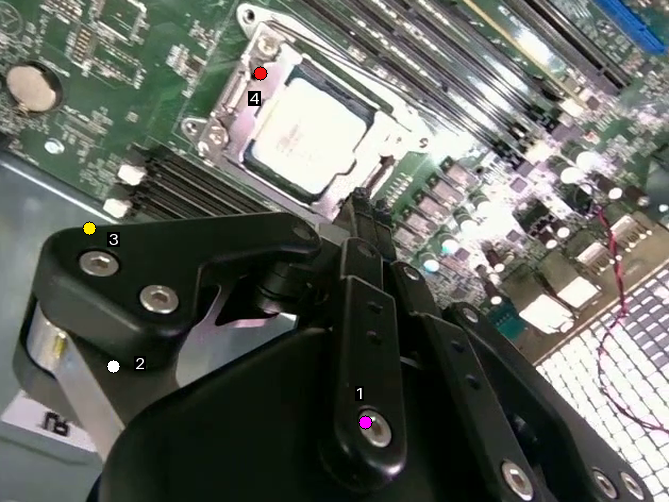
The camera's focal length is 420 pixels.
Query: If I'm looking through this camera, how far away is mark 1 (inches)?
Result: approx. 2.5 in
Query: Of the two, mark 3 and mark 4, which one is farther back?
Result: mark 4
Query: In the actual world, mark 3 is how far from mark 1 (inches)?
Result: approx. 2.4 in
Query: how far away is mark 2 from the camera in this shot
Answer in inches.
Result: approx. 2.7 in
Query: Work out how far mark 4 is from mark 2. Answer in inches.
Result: approx. 5.7 in
